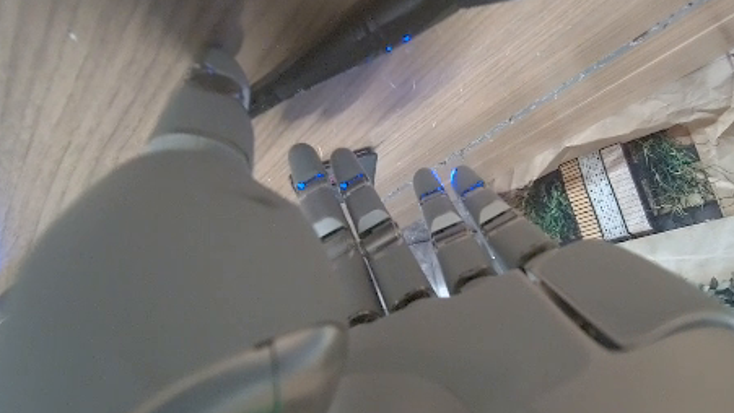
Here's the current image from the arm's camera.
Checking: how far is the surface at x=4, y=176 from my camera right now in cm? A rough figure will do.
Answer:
16 centimetres
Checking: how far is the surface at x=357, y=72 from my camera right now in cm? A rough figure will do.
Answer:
17 centimetres
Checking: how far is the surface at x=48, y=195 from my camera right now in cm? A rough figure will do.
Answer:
18 centimetres
